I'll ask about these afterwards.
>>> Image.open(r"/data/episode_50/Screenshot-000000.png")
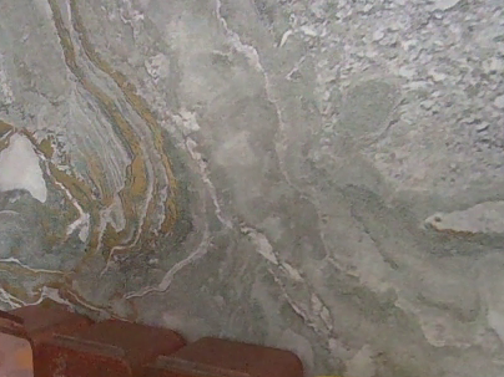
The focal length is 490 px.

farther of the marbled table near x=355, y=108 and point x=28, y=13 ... point x=28, y=13
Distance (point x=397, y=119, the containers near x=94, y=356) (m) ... 0.077
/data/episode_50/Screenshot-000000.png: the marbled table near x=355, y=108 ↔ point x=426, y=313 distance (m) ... 0.042
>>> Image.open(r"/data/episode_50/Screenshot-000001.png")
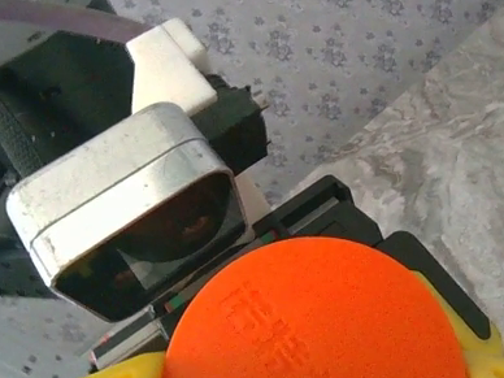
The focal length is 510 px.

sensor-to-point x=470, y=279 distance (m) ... 0.461
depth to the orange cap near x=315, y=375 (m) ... 0.077
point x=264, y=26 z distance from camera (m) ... 0.725
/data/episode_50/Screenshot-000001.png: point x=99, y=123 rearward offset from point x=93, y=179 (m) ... 0.082
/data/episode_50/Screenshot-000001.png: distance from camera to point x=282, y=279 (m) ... 0.084
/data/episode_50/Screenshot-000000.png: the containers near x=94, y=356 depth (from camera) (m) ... 0.098
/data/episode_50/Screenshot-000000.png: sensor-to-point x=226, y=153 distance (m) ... 0.109
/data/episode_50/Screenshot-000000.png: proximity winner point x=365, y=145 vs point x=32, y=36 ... point x=365, y=145
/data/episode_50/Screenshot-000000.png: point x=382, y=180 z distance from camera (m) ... 0.095
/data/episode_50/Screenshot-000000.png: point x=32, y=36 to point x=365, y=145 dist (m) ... 0.095
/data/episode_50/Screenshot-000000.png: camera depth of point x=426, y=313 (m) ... 0.092
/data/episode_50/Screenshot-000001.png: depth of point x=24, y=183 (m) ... 0.108
